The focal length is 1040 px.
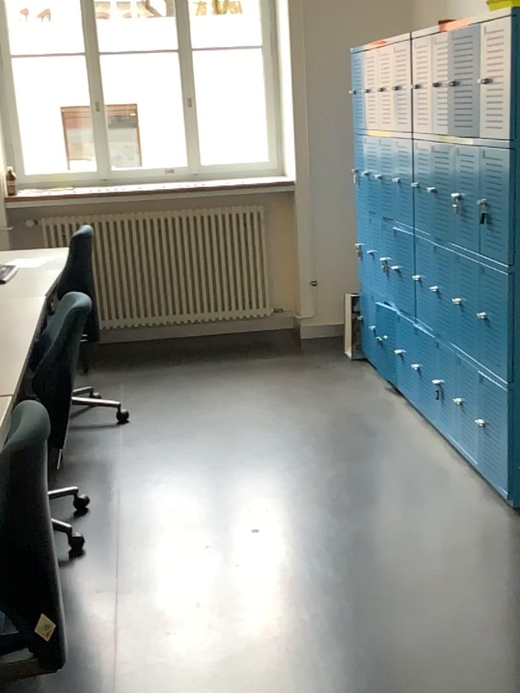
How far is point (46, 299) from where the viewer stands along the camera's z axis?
4.39 m

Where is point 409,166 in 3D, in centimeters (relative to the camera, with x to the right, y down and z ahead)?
(64, -77, 447)

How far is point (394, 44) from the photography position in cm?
477

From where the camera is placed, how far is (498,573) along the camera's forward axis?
326 centimetres

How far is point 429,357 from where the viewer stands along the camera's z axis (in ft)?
14.7

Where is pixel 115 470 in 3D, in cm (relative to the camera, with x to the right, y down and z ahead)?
(-60, 52, 438)

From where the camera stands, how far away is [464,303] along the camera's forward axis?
4030 mm

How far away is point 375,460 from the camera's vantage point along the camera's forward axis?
4.35 meters

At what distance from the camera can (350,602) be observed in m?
3.13

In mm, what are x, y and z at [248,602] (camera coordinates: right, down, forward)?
(-36, 781, 3175)

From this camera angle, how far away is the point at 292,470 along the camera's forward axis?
429 cm

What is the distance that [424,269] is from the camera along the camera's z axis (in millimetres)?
4441
